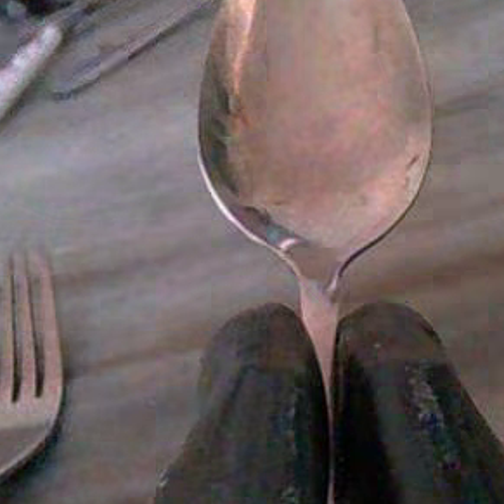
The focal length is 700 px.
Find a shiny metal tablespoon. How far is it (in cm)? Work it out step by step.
Pixel: (314, 87)
Edges: (198, 152), (432, 152)
Span in the image = 432 - 198 = 234 px
True span ≈ 4.2 cm
Depth = focal length * true span / span in the image = 700 * 4.2 / 234 = 12.6 cm
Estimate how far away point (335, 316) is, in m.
0.114
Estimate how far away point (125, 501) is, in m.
0.129
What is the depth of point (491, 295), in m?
0.146
